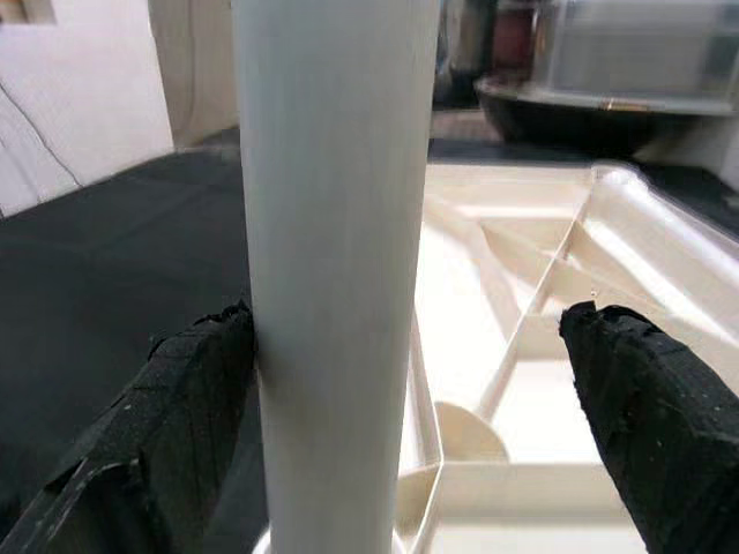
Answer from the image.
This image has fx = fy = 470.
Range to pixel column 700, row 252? 33.9 centimetres
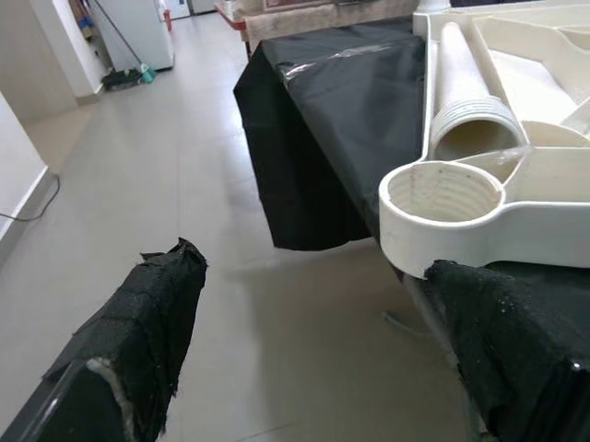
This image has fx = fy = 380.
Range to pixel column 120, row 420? 6.3 centimetres
